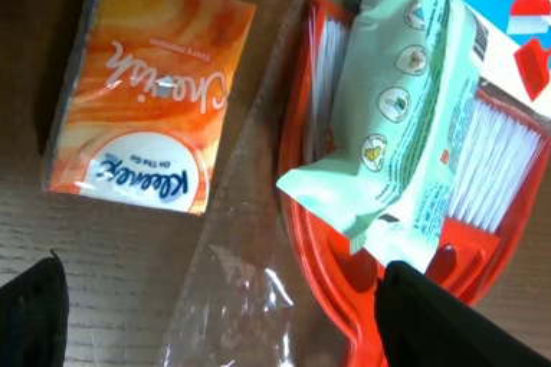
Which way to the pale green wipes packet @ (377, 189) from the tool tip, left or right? right
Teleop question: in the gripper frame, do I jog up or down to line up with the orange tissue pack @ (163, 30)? Move up.
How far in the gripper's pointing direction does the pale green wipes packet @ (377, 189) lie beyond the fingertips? 6 centimeters from the fingertips.
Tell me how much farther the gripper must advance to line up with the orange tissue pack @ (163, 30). I'd say 7 centimeters.
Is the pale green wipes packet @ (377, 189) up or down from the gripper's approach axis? Move the gripper down.
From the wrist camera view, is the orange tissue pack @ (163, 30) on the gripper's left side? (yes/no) Yes.
